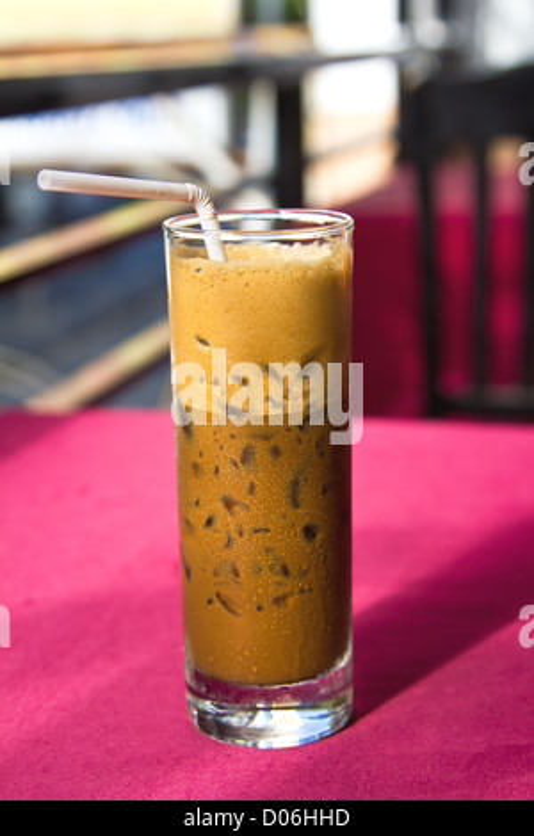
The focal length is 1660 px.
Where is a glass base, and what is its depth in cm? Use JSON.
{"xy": [271, 710], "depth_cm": 53.2}
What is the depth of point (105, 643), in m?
0.593
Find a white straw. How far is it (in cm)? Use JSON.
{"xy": [143, 192], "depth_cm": 49.9}
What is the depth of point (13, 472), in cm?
76.9
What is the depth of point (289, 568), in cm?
53.1
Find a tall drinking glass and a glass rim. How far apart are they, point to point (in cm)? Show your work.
Tall drinking glass: pixel (260, 472), depth ≈ 52.4 cm
Glass rim: pixel (269, 214), depth ≈ 56.7 cm
Gap in the image plane ≈ 8.7 cm
Depth gap = 56.7 − 52.4 = 4.3 cm
Distance = √(gap in the image plane² + depth gap²) = √(8.7² + 4.3²) = 9.7 cm
